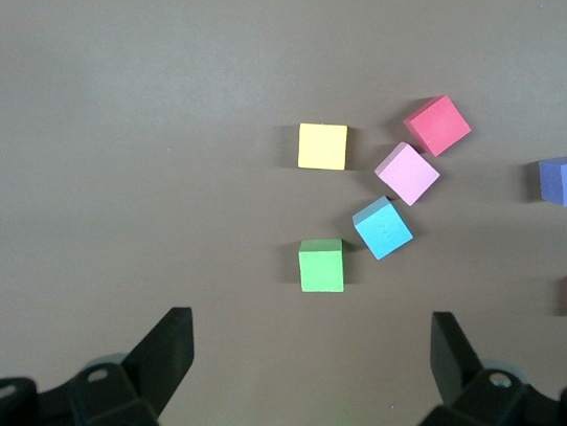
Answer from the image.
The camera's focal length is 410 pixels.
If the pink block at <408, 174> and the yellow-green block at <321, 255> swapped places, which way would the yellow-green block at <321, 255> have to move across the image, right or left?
right
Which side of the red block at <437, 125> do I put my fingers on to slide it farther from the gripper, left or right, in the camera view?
left
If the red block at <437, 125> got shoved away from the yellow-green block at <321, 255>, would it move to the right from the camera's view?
yes
